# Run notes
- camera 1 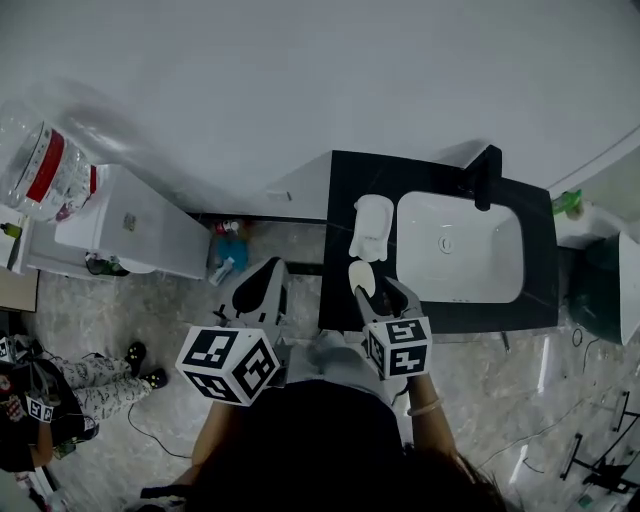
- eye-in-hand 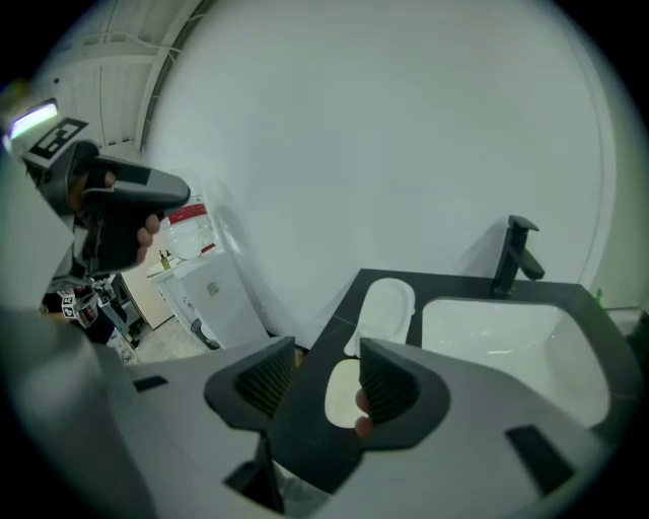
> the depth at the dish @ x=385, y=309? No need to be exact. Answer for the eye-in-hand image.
24cm, roughly.
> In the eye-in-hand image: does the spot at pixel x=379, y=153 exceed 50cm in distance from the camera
No
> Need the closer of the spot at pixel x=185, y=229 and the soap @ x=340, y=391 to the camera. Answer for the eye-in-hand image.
Should be the soap @ x=340, y=391.
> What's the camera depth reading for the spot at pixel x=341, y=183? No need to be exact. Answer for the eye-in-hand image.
The depth is 39cm.
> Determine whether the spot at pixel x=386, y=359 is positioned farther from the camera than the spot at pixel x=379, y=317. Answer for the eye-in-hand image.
No
